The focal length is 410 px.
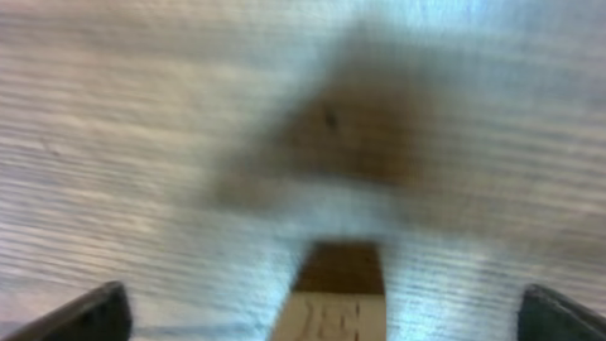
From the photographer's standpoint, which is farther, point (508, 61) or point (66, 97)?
point (66, 97)

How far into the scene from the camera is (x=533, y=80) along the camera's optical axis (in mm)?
101

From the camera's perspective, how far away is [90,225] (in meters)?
0.138

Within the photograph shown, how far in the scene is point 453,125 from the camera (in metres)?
0.108

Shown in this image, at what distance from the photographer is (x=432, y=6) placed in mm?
102

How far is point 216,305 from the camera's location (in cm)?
13.5

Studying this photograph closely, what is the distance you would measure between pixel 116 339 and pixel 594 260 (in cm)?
12.2

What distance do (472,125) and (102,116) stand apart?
10.9 centimetres

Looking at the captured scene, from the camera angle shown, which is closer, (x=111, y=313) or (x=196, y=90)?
(x=111, y=313)

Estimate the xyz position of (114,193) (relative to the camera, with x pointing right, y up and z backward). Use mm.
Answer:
(-60, -7, -133)

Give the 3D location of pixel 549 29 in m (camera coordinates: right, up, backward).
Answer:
(0.062, 0.035, -0.098)

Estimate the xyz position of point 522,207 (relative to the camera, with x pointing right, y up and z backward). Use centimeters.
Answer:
(6.0, -1.0, -10.9)

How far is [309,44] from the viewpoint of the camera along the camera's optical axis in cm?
11.0

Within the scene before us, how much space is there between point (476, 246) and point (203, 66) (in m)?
0.093

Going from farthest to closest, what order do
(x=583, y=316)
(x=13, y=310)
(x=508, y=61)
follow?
(x=13, y=310), (x=508, y=61), (x=583, y=316)

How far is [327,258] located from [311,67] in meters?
0.056

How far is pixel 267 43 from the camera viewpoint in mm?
112

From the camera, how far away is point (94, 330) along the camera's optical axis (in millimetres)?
84

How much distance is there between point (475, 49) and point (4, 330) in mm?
185

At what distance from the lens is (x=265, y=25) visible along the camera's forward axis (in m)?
0.111

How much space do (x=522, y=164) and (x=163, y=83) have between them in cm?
10.3

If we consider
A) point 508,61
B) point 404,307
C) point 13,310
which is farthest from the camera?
point 13,310

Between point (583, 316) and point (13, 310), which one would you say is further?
point (13, 310)
